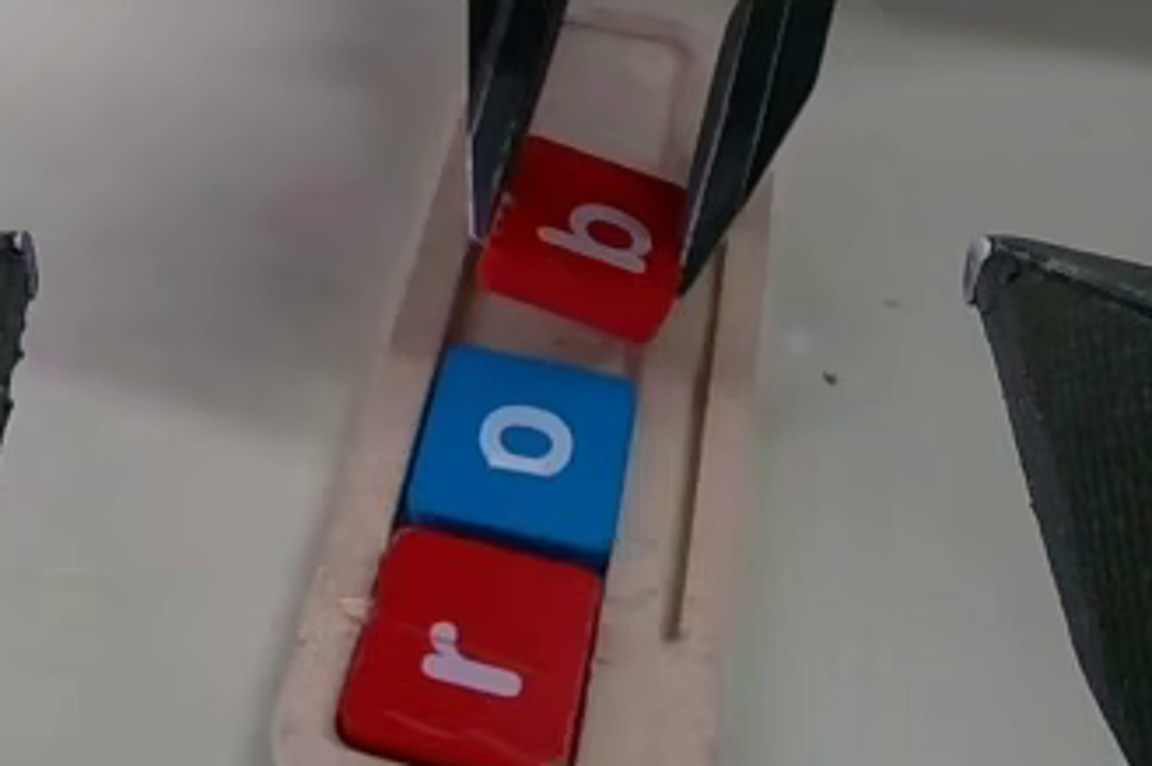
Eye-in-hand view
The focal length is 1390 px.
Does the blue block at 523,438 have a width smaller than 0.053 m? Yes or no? Yes
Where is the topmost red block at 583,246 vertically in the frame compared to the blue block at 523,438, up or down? Up
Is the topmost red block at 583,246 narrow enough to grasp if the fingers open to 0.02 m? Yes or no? No
